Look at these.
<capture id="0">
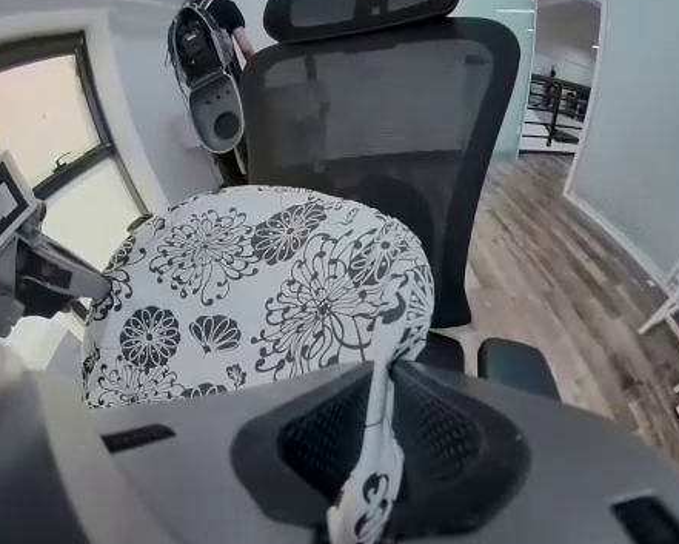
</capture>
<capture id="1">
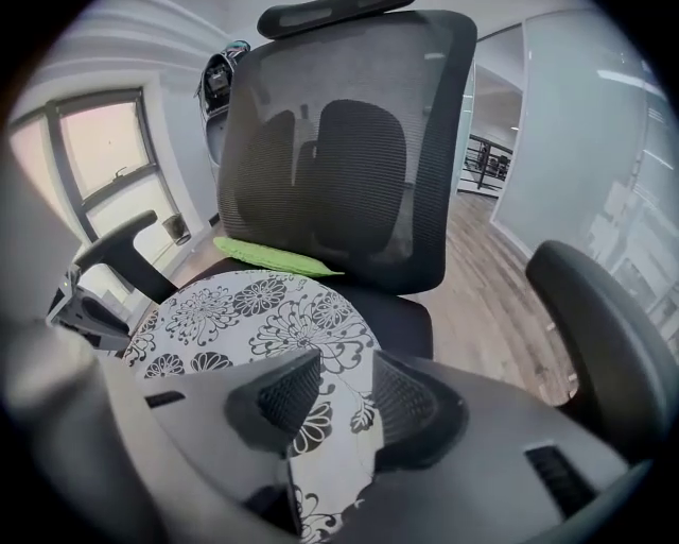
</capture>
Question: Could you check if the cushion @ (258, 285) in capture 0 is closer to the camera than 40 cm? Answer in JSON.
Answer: {"result": true}

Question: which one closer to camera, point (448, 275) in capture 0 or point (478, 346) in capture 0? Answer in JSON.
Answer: {"result": "point (448, 275) in capture 0"}

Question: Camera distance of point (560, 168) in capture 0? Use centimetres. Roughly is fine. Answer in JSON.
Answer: {"result_cm": 166}

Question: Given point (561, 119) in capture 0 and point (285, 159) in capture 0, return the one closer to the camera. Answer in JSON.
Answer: {"result": "point (285, 159) in capture 0"}

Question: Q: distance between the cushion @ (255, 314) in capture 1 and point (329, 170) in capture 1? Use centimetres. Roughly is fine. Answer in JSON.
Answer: {"result_cm": 24}

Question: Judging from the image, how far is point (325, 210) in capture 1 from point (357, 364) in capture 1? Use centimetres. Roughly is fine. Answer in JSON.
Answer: {"result_cm": 22}

